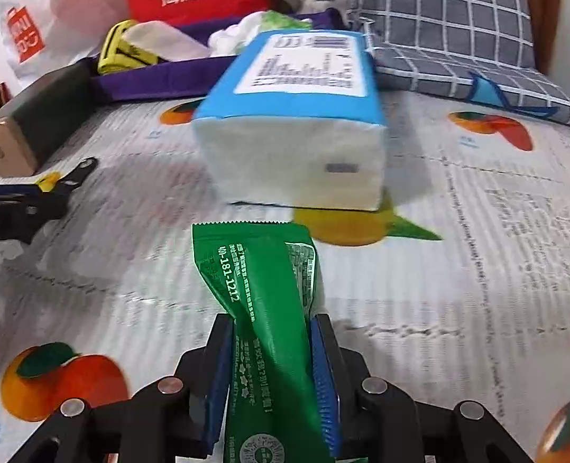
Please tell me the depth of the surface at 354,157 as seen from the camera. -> 144 millimetres.
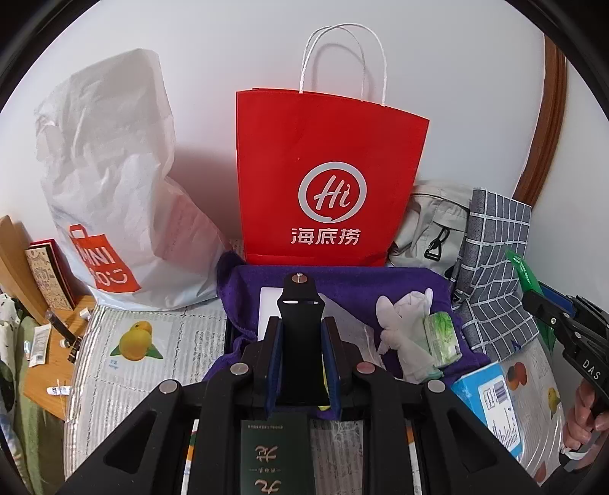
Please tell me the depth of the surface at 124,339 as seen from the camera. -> 252 millimetres.
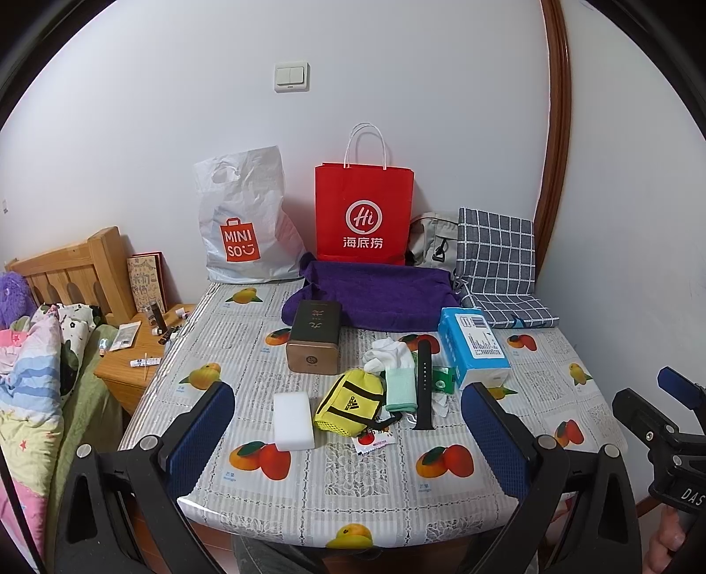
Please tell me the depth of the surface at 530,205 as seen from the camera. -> 704 millimetres.
